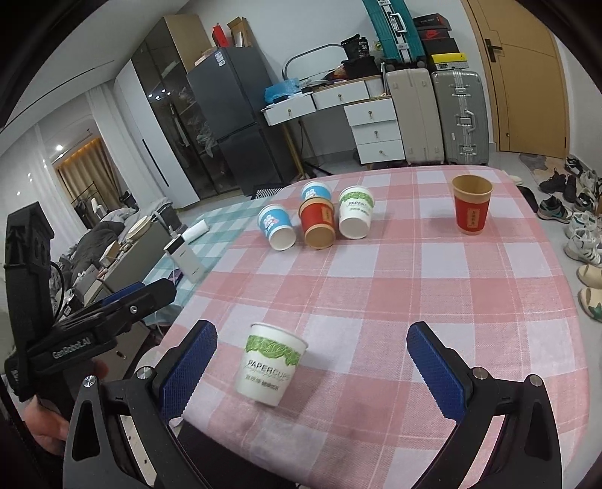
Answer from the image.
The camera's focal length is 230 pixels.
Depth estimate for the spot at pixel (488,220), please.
about 33.3 centimetres
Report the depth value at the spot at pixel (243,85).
about 144.3 centimetres
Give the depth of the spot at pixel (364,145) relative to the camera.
about 155.1 centimetres
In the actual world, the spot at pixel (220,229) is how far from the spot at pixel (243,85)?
about 141.9 centimetres
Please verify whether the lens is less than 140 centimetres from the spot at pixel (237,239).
yes
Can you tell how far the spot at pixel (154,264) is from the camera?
about 101.2 centimetres
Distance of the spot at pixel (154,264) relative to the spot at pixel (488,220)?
about 134.4 centimetres
